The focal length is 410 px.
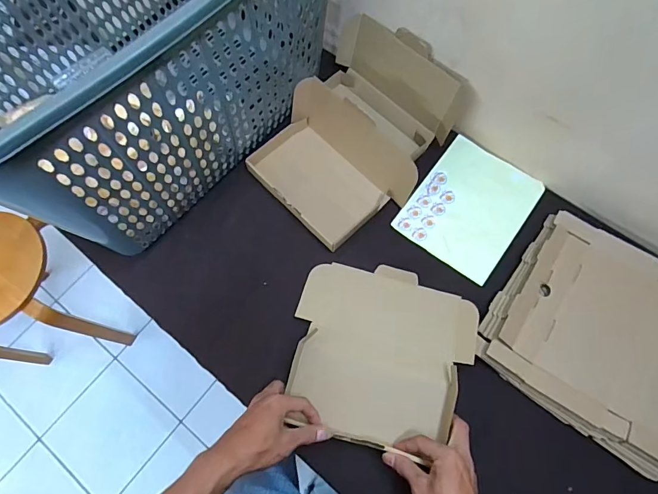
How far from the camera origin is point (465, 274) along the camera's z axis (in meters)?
0.616

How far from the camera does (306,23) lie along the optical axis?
1.783 feet

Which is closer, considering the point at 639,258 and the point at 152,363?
the point at 639,258

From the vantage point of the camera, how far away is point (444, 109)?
64.3 cm

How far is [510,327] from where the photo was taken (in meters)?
0.561

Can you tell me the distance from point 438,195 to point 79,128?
19.73 inches

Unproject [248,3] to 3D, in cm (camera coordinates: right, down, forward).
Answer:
(-8.4, -25.5, 43.2)

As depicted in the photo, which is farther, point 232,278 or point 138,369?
point 138,369

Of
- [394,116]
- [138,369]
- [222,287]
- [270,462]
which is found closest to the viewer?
[270,462]

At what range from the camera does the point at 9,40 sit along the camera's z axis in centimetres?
63.2

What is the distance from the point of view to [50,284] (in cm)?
141.6

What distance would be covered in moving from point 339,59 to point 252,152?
9.07 inches

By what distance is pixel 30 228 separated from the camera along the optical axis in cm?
100.7

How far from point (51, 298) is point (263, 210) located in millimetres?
1170

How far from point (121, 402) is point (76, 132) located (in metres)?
1.165

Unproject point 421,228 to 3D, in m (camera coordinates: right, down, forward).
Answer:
(0.144, -0.029, 0.646)

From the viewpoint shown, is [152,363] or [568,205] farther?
[152,363]

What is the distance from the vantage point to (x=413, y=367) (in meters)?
0.557

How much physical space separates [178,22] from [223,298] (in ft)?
1.220

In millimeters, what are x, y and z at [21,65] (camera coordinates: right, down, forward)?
(-495, -292, 662)

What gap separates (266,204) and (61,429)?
1158mm

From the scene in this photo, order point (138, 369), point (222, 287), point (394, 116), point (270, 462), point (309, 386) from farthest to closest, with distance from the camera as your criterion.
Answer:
point (138, 369), point (394, 116), point (222, 287), point (309, 386), point (270, 462)

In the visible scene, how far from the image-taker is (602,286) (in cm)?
58.9
